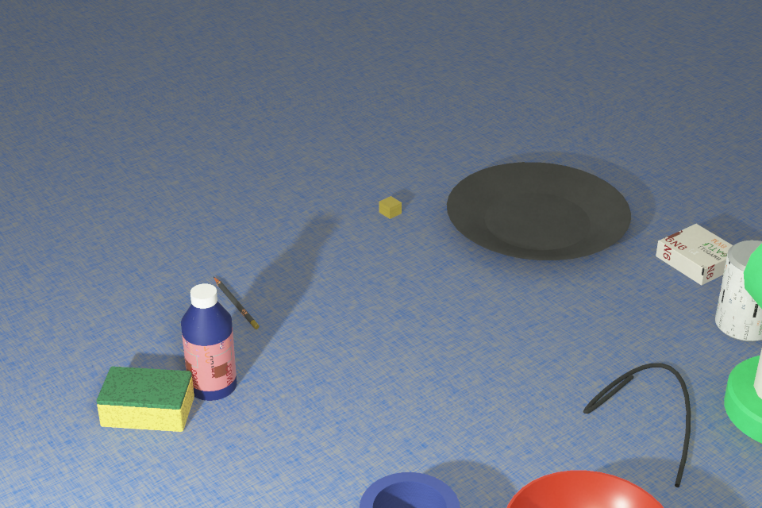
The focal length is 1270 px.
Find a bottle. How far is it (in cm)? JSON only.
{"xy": [209, 345], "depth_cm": 145.8}
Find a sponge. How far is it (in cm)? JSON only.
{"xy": [145, 398], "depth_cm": 144.6}
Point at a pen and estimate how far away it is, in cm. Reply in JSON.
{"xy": [236, 304], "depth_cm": 165.1}
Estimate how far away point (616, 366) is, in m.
1.559
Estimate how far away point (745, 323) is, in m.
1.579
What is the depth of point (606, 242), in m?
1.747
